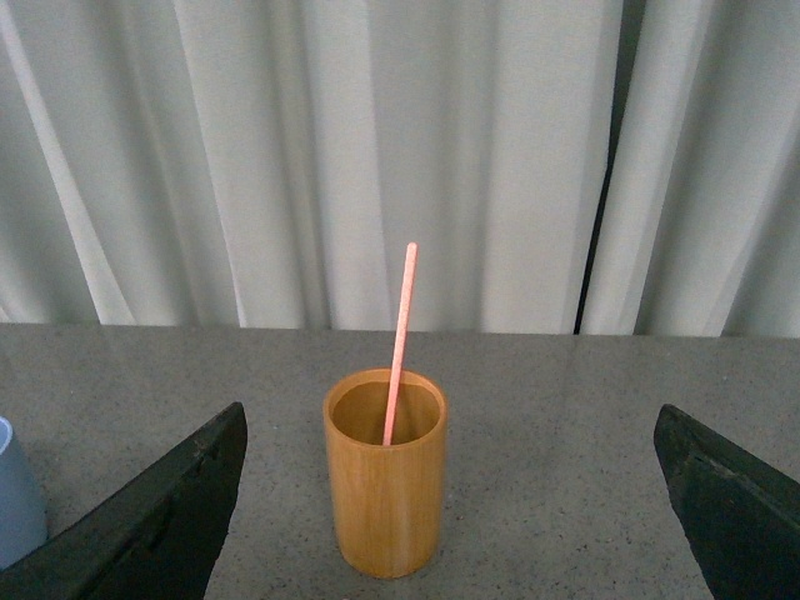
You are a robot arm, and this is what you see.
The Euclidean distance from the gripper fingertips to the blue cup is 16 inches.
